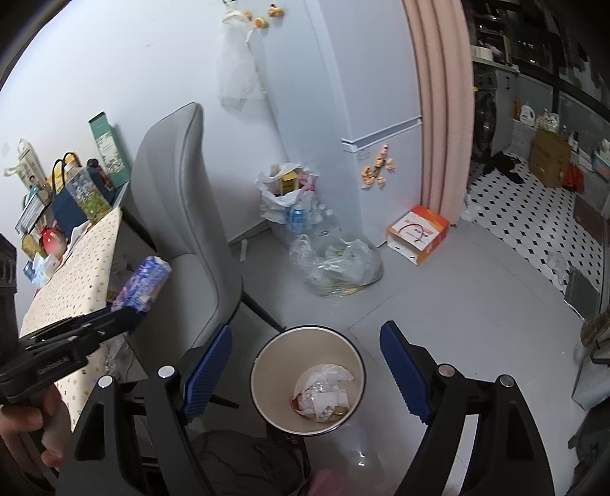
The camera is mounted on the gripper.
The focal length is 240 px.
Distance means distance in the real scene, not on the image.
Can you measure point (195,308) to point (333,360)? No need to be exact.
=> 0.42 m
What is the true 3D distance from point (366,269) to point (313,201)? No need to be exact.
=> 0.40 m
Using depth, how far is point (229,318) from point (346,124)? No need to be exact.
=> 0.69 m
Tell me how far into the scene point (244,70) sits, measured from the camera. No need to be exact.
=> 0.77 m
